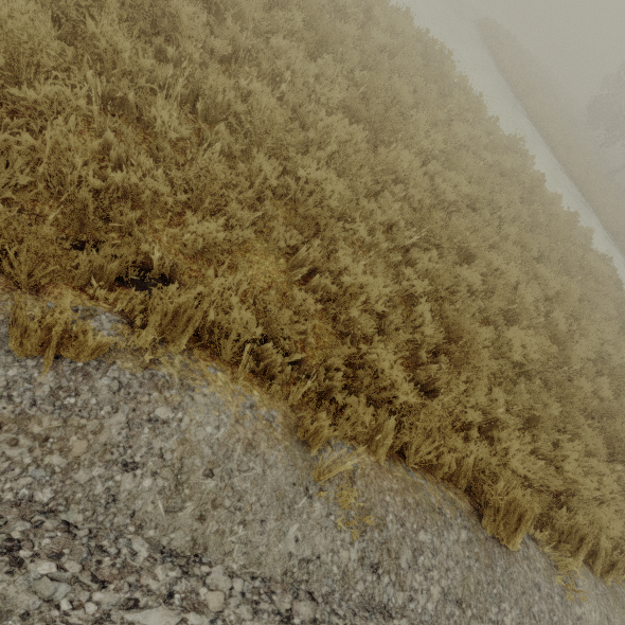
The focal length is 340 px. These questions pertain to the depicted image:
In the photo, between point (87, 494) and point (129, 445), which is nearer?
point (87, 494)

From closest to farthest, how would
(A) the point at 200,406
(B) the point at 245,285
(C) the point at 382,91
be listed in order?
(A) the point at 200,406 → (B) the point at 245,285 → (C) the point at 382,91

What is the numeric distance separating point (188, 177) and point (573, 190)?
2213cm

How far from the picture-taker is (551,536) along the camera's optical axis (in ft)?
14.1

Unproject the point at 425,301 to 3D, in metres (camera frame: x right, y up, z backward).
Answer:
(1.68, 0.15, -5.07)

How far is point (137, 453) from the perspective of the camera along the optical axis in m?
2.07

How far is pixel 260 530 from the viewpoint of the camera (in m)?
2.26

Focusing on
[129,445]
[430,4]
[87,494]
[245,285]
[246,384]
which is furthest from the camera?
[430,4]

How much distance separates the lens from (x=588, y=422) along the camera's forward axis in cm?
642

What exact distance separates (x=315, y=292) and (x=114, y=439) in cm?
263

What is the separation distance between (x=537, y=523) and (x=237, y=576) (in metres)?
4.46

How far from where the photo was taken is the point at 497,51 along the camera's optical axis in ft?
71.7

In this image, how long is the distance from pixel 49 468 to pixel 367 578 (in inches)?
90.8

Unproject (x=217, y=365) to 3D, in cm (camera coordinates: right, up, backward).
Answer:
(-83, -48, -296)

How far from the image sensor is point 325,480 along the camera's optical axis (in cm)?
272

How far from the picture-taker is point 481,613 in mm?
2964

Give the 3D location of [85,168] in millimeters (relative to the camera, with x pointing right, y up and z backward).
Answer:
(-1822, 1144, -2752)

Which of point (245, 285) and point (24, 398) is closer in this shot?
point (24, 398)

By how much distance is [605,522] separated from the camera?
4.61 meters

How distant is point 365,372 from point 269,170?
8.44 feet

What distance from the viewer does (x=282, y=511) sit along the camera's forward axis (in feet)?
7.86

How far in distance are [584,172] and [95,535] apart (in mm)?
25657

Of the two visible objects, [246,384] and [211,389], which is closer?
[211,389]
